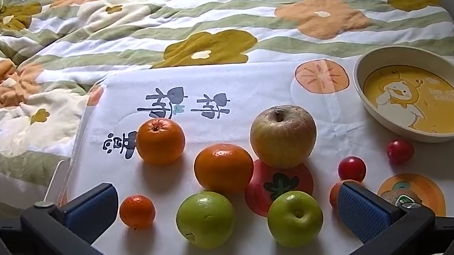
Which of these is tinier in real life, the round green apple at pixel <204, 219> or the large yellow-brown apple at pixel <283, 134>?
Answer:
round green apple
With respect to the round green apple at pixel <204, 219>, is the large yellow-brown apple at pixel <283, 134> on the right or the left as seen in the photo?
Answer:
right
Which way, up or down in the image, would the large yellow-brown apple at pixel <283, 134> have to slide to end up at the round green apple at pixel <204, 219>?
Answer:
down
